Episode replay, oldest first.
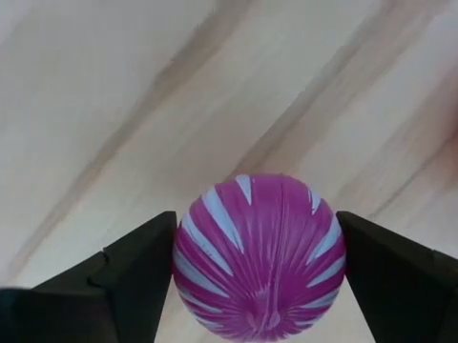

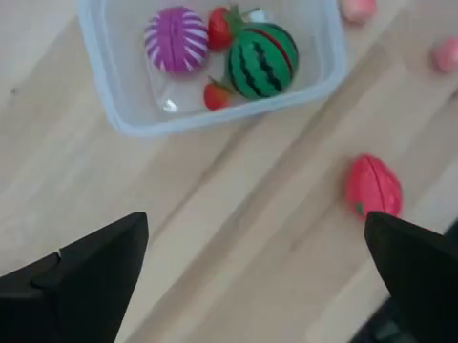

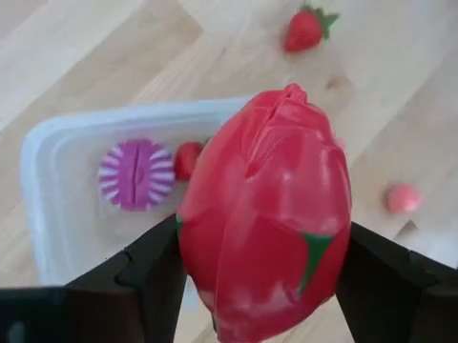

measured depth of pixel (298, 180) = 7.2 cm.
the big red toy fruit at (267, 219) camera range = 7.0 cm.
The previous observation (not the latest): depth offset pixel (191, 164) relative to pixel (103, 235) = 22.0 cm.
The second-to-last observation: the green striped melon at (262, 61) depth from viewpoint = 24.5 cm.
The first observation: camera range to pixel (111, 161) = 12.5 cm.
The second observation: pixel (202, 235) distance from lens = 31.1 cm.
